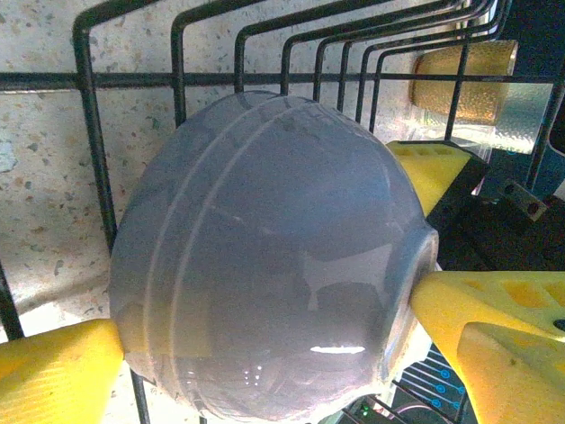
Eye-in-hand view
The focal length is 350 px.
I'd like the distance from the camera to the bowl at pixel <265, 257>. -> 0.078 m
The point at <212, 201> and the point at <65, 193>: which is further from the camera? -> The point at <65, 193>
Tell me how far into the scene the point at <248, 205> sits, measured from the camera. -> 0.078 m
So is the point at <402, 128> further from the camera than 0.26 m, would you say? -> Yes
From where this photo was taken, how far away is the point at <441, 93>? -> 0.320 m
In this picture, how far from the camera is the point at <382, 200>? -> 0.090 m
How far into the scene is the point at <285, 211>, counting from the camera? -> 0.079 m
